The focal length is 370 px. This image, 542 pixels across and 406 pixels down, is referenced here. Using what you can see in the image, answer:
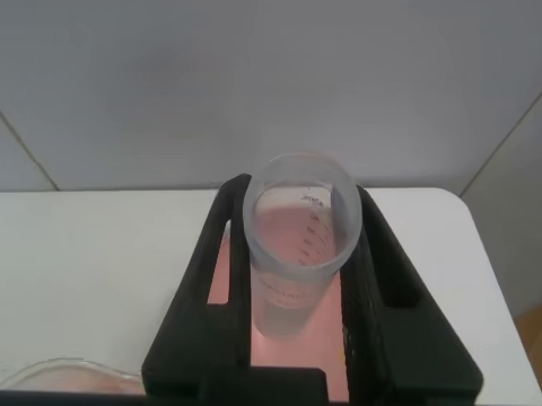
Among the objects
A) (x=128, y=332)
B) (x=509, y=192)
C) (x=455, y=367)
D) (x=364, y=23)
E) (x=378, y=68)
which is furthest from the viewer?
(x=509, y=192)

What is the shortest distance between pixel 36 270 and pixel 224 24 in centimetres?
24.5

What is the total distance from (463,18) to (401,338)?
0.226m

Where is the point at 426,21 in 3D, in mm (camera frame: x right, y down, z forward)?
(94, -110, 224)

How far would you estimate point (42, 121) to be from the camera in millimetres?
269

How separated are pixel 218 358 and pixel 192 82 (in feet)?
0.718

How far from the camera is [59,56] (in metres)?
0.227

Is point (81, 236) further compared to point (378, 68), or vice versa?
point (81, 236)

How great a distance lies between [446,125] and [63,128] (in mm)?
301

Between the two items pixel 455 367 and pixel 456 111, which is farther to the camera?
pixel 456 111

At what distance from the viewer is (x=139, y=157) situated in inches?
12.14

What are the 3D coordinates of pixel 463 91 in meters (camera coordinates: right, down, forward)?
(0.141, -0.081, 0.271)

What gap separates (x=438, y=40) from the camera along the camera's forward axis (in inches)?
9.23

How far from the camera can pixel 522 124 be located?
30.3cm

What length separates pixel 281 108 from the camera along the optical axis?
273 millimetres

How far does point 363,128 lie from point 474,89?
0.082m

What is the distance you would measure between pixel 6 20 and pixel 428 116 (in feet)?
0.950

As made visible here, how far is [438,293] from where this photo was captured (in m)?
0.298

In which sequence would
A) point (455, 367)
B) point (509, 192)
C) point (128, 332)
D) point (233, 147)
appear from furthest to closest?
point (509, 192)
point (233, 147)
point (128, 332)
point (455, 367)

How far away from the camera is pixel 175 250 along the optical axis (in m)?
0.310

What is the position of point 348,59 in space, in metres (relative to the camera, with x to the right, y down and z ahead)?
(0.051, -0.094, 0.241)

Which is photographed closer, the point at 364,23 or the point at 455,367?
the point at 455,367

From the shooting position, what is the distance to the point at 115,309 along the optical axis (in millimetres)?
280
